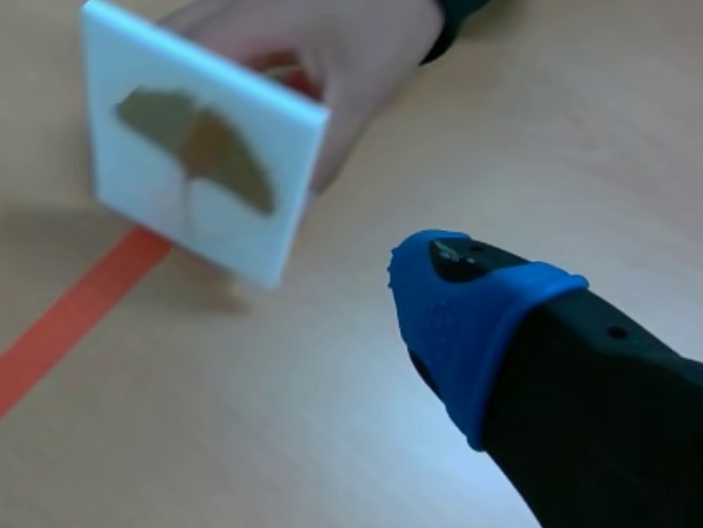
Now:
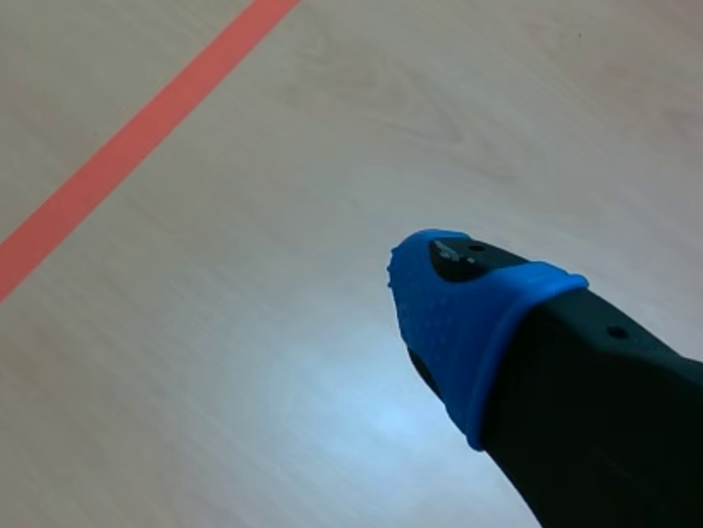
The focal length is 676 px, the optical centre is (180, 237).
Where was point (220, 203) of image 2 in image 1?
[338, 211]
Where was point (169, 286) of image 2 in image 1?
[285, 295]
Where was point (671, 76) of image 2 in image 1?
out of view
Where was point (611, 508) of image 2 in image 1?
on the gripper
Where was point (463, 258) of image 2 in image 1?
on the gripper
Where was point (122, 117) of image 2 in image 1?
hidden
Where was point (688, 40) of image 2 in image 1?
out of view
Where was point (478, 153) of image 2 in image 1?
[618, 163]
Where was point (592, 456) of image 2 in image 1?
on the gripper
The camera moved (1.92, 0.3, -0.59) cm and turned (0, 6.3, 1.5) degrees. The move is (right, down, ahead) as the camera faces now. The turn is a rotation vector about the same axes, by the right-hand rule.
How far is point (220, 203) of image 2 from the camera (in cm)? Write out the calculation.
Same point in image 1: (338, 211)
Lens distortion: small
Without the rotation = (338, 211) rotated by (0, -6.3, -1.5) degrees = (261, 208)
Shift in x = 261 - 220 = 41 px
Pixels from centre = 261 - 180 = 81 px
Depth = (focal length * move right - pixels from centre * move ahead) / shift = (676 * 1.92 - 81 * (-0.59)) / 41 = (1297.92 - (-47.79)) / 41 = 1345.71 / 41 = 32.8 cm
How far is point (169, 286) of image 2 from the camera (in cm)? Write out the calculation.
Same point in image 1: (285, 295)
Lens distortion: small
Without the rotation = (285, 295) rotated by (0, -6.3, -1.5) degrees = (211, 293)
Shift in x = 211 - 169 = 42 px
Pixels from centre = 211 - 180 = 31 px
Depth = (focal length * move right - pixels from centre * move ahead) / shift = (676 * 1.92 - 31 * (-0.59)) / 42 = (1297.92 - (-18.29)) / 42 = 1316.21 / 42 = 31.3 cm
